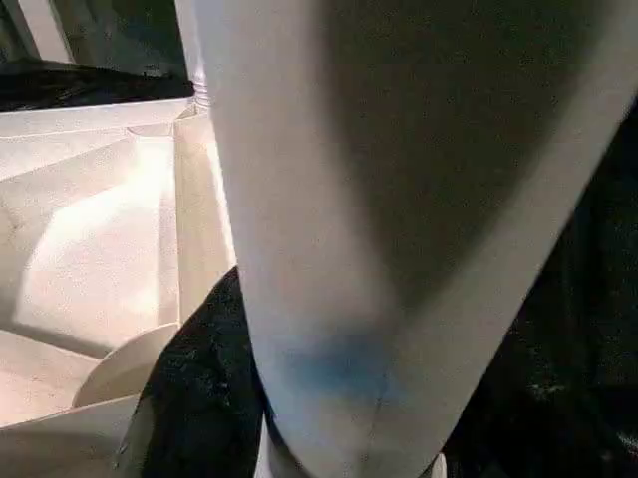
the point at <591, 334> camera distance: 24 cm
